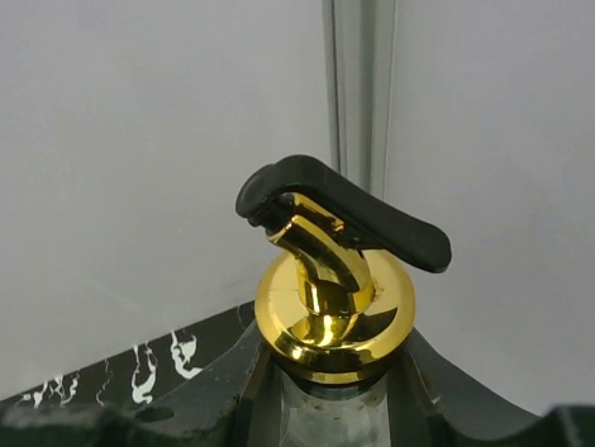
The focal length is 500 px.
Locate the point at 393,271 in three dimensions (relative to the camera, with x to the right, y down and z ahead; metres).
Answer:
(0.021, 0.011, 0.107)

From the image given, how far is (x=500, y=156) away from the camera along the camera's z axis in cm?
21.5

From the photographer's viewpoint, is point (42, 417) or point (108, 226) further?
point (108, 226)

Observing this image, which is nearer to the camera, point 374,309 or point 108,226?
point 374,309

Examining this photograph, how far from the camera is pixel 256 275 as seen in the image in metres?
0.437

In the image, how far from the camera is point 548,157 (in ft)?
0.609

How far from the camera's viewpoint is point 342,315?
9.9cm

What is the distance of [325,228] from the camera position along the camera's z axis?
3.45 inches

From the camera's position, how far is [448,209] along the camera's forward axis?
0.905 ft

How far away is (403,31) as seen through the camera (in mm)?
258

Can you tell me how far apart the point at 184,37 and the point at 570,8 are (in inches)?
7.16

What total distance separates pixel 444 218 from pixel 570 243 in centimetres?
9.9

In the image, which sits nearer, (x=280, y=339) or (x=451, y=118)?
(x=280, y=339)

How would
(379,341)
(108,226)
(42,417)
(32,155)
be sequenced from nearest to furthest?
(42,417)
(379,341)
(32,155)
(108,226)

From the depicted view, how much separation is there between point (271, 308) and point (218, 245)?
289mm

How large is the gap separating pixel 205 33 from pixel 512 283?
20.1 cm

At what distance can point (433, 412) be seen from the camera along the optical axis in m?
0.071

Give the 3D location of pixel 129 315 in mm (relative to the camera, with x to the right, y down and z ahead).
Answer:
(-135, 75, 410)

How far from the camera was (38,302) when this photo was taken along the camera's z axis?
0.361 metres

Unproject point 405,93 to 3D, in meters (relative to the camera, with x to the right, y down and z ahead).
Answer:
(0.061, -0.073, 0.278)

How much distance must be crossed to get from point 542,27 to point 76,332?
38.0cm

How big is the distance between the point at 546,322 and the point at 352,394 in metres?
0.158

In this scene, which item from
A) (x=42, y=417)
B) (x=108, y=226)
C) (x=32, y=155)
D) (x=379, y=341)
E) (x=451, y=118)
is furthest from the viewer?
(x=108, y=226)
